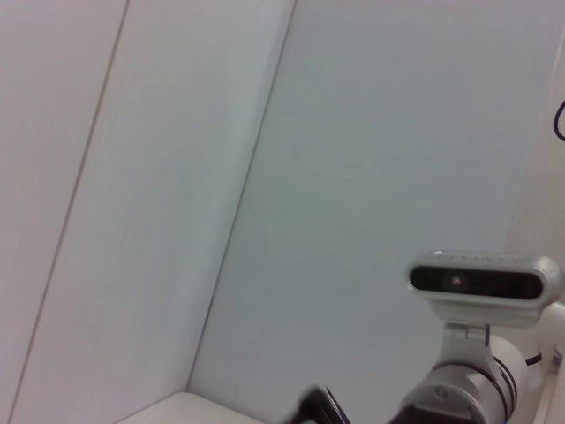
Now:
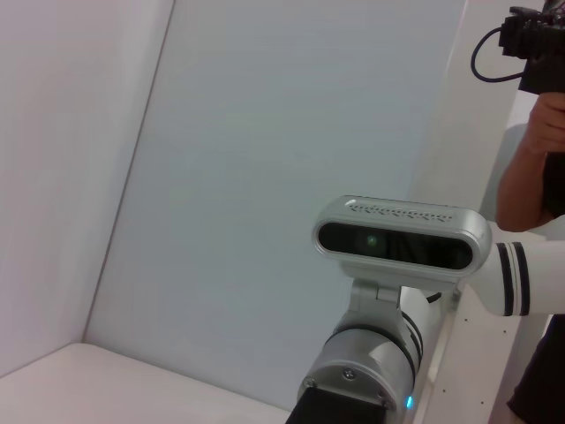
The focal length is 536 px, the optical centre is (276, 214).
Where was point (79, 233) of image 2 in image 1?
[187, 289]
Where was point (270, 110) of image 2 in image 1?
[359, 174]
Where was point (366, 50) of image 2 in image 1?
[452, 116]
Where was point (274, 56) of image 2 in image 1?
[362, 125]
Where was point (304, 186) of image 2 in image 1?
[393, 245]
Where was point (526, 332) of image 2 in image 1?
out of view
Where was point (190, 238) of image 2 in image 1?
[284, 293]
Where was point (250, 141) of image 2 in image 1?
[340, 203]
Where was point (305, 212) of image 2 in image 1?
[395, 269]
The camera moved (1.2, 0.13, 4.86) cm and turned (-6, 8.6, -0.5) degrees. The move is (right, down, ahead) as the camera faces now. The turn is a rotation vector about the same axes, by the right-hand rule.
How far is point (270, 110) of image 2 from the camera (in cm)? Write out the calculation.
In image 1: (359, 174)
Lens distortion: small
Without the rotation = (359, 174) rotated by (6, -8.6, 0.5) degrees = (279, 118)
Shift in x = 279 - 270 = 9 px, too small to triangulate
Depth by eye ≈ 72.4 cm
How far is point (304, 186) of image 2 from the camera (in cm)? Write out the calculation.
In image 1: (393, 245)
Lens distortion: small
Without the rotation = (393, 245) rotated by (6, -8.6, 0.5) degrees = (311, 189)
Shift in x = 311 - 304 = 7 px, too small to triangulate
Depth by eye ≈ 72.4 cm
